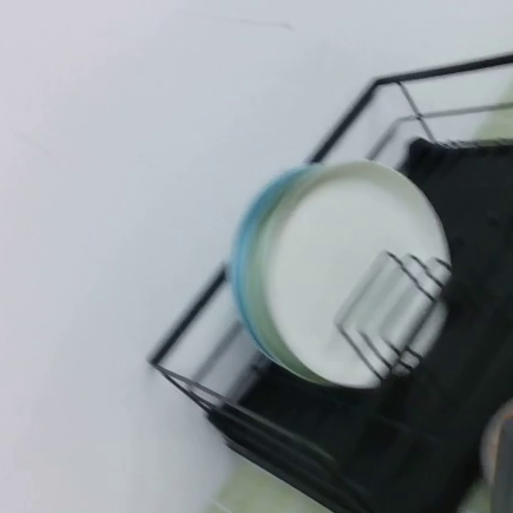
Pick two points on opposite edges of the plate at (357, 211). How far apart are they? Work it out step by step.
Physical size ≈ 18.0 cm
Opposite edges: (292, 353), (400, 174)
Size in the image = sqrt((400 - 292)^2 + (353 - 174)^2) = 209 px
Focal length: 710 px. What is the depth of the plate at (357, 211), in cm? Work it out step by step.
Depth = focal length * physical size / size in the image = 710 * 18.0 / 209 = 61.1 cm
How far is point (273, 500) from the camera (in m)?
0.674
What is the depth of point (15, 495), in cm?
63.0
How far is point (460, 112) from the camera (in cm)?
83.7
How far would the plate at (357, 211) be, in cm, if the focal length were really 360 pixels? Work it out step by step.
Depth = focal length * physical size / size in the image = 360 * 18.0 / 209 = 31.0 cm
